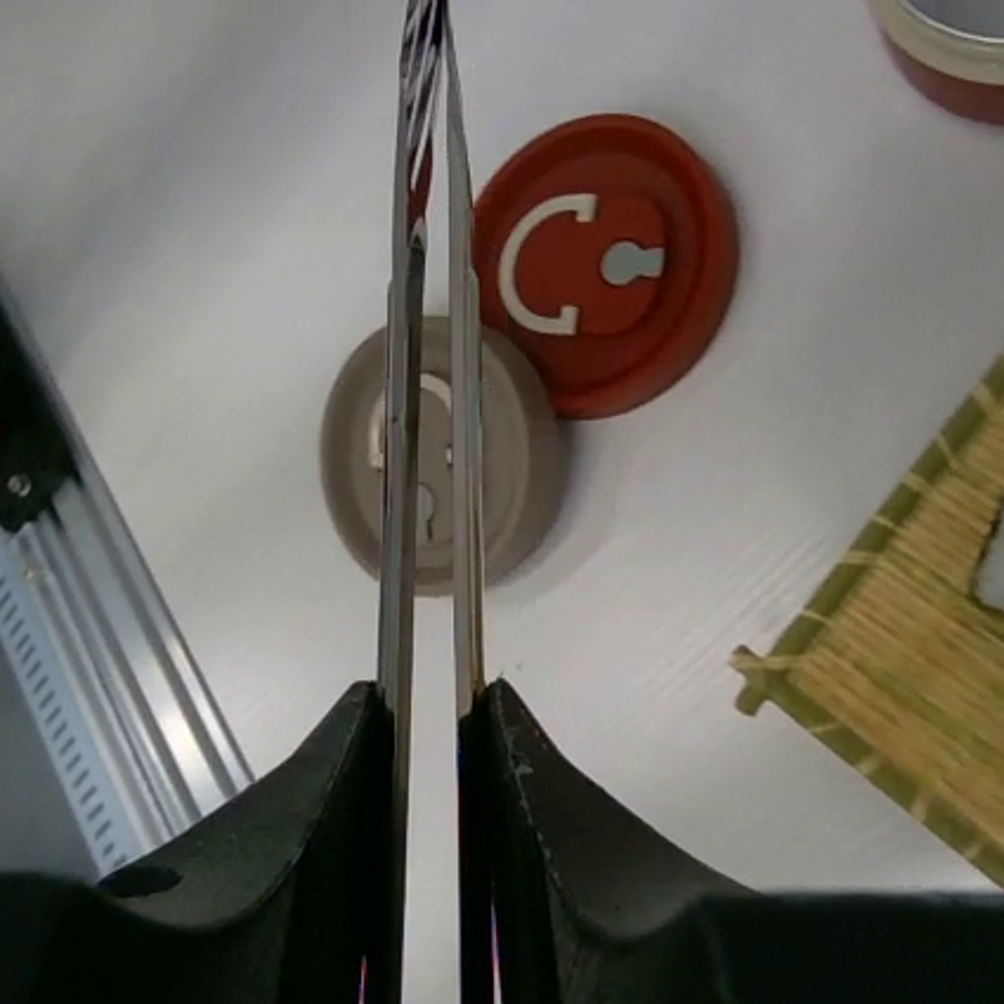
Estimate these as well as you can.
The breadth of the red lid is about 3.8 in.
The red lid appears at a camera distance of 14.0 in.
